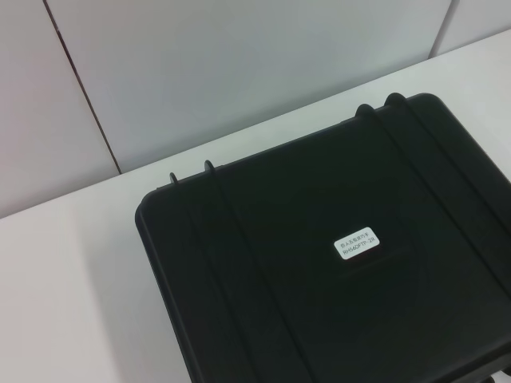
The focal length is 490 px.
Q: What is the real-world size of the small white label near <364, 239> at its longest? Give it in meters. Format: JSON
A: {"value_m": 0.028}
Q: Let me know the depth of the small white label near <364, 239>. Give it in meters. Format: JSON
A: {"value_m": 0.335}
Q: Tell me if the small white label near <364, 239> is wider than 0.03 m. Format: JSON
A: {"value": false}
